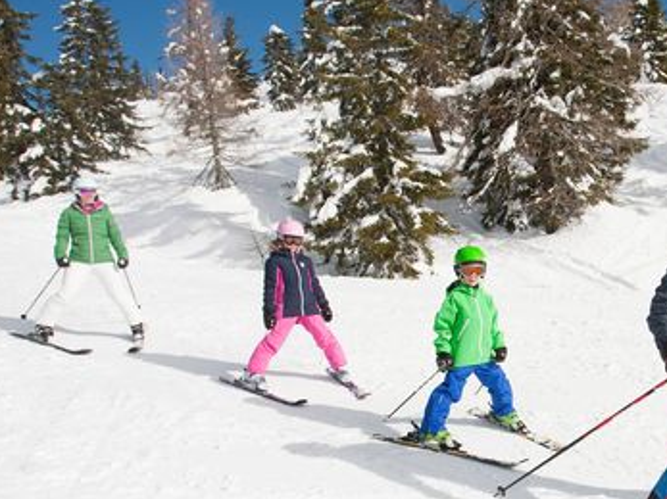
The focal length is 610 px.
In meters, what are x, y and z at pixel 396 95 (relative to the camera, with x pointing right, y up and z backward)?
(1.84, 4.36, -17.40)

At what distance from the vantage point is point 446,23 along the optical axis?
21.8 meters

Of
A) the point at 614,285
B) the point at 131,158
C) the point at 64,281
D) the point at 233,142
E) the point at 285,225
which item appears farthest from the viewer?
the point at 131,158

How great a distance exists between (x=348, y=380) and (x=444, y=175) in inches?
479

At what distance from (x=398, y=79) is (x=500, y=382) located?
13135mm

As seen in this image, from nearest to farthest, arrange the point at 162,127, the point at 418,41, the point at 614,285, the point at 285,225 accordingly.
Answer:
the point at 285,225, the point at 614,285, the point at 418,41, the point at 162,127

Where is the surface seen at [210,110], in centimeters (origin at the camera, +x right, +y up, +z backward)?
(-510, 593, -2746)

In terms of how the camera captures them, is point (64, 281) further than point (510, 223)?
No

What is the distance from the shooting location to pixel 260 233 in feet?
79.0

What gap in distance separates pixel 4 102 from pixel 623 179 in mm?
29786

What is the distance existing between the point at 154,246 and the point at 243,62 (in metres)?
47.0

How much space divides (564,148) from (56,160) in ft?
81.2

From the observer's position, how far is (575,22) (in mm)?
18599

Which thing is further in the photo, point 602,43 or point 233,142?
point 233,142

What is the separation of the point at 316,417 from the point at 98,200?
14.6ft

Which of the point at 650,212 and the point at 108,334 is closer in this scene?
the point at 108,334

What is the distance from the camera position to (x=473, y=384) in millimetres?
7356

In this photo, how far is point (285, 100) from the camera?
6209 cm

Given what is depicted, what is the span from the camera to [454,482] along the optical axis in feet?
15.3

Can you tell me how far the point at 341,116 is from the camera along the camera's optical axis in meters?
18.0

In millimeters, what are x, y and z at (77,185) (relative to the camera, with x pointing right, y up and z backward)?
(-3350, 846, -8787)

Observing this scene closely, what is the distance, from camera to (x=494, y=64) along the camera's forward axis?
19445 millimetres

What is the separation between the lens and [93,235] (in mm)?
8700
